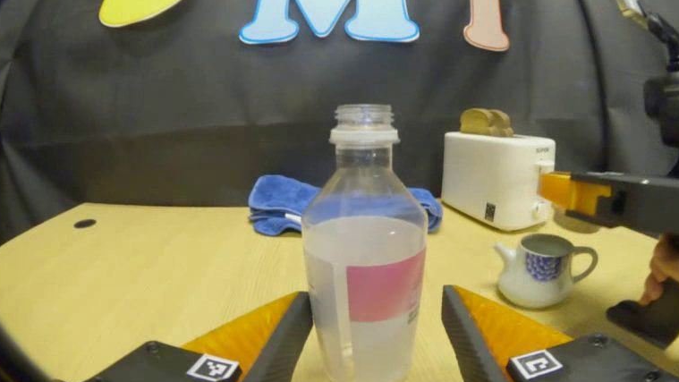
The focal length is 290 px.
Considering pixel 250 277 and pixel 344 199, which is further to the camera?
pixel 250 277

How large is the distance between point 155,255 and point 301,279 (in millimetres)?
242

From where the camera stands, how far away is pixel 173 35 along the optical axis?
0.471m

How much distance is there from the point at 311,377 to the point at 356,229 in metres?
0.162

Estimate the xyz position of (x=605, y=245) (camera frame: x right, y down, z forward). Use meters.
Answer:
(0.417, 0.114, 0.299)

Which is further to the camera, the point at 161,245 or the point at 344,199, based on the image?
the point at 161,245

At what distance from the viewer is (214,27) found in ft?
1.551

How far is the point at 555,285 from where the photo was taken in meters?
0.204

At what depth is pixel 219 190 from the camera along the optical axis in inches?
21.95

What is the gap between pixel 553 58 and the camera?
495mm

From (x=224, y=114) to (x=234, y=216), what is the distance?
0.228 metres

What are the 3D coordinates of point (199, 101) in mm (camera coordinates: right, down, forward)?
(-294, -200, 512)

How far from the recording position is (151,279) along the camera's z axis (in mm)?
296

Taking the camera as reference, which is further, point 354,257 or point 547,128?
point 547,128

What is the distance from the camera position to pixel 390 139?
12.7cm

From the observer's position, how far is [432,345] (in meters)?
0.202

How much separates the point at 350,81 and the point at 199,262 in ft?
1.455

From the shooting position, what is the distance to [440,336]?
212 millimetres

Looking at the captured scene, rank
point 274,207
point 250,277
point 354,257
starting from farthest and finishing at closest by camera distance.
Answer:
1. point 274,207
2. point 250,277
3. point 354,257

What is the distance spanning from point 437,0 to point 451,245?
58.6cm

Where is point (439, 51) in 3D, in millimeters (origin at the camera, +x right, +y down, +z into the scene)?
(204, -331, 502)

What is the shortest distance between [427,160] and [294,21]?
1.400ft

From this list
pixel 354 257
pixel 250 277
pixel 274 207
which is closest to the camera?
pixel 354 257
